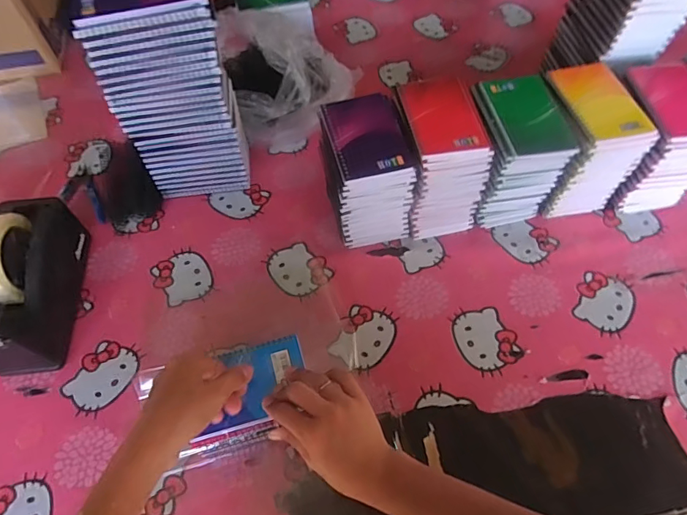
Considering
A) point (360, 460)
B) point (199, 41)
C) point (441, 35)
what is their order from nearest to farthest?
point (360, 460) < point (199, 41) < point (441, 35)

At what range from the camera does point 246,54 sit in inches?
30.36

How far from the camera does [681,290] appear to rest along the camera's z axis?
615mm

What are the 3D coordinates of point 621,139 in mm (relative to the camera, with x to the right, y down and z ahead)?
(347, -148, 578)

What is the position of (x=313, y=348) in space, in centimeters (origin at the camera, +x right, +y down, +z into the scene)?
(-3.7, 11.3, 57.2)

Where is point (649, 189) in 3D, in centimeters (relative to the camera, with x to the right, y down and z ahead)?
(41.9, -9.2, 63.2)

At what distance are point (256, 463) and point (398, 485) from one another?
0.169 meters

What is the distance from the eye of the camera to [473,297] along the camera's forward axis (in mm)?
610

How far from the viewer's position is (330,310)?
0.598 meters

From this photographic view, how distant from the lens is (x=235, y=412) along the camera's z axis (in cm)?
46.3

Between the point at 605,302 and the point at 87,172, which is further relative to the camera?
the point at 87,172

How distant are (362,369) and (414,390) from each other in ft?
0.215

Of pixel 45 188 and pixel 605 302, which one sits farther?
pixel 45 188

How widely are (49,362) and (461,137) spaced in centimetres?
55.4

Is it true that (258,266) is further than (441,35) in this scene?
No

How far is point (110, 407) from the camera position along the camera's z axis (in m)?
0.545

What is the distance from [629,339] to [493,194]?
0.249 m

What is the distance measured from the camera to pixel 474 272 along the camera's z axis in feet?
2.072

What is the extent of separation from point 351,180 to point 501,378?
297mm

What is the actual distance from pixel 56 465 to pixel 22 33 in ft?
2.339

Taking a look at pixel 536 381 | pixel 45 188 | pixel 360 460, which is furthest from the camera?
pixel 45 188

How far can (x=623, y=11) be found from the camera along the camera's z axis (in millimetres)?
602

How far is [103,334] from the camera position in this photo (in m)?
0.591
